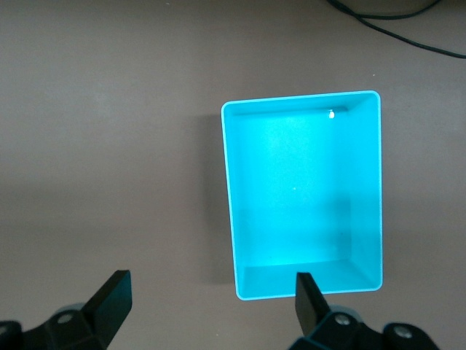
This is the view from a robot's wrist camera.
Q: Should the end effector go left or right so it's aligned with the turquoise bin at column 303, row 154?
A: right
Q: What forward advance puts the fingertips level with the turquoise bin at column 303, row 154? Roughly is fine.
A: 0.37 m
